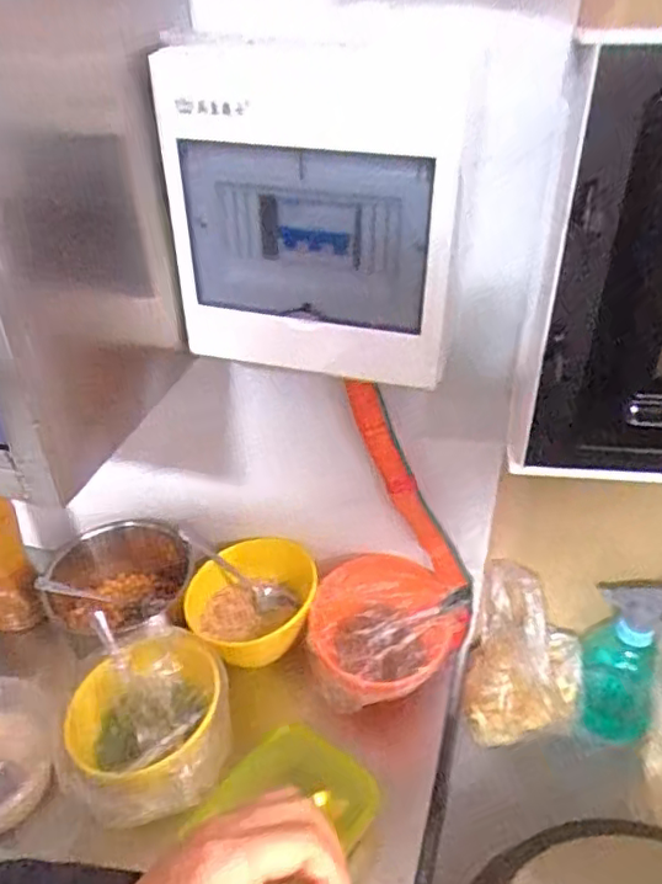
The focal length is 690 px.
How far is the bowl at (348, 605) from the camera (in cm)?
71.1
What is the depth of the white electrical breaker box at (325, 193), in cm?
47.5
